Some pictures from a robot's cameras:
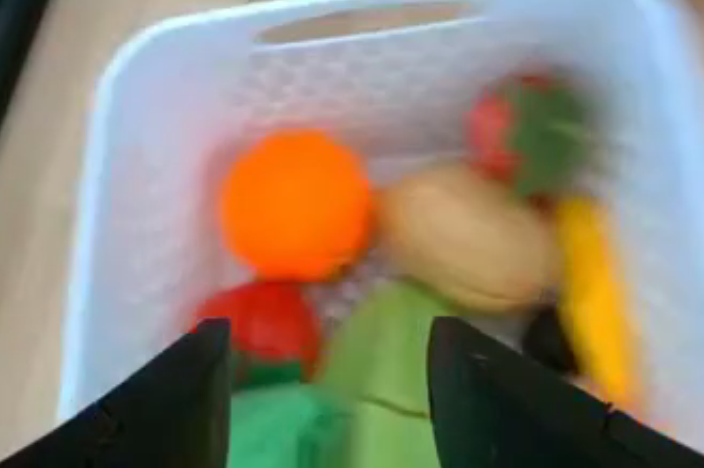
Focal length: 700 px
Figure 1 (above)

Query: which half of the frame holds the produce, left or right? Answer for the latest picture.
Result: right
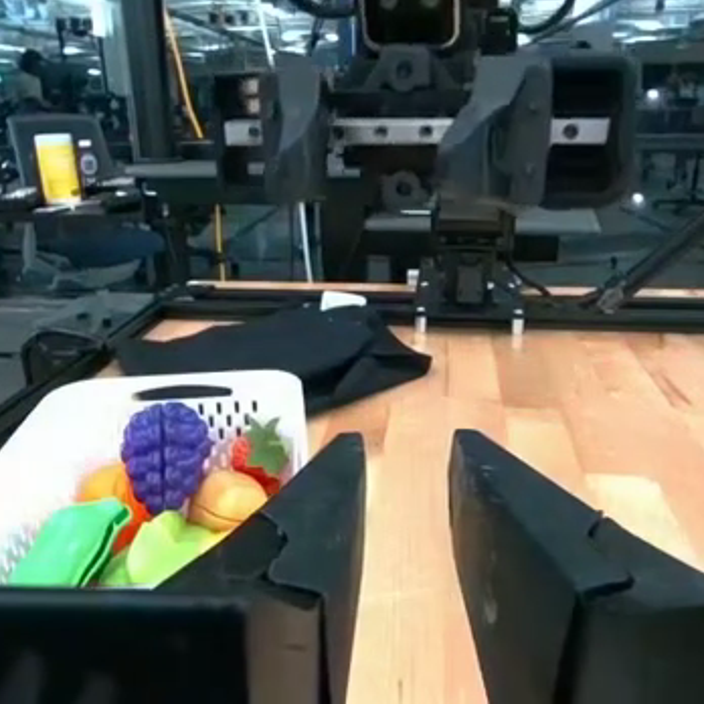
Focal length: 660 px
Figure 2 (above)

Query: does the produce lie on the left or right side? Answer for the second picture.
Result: left
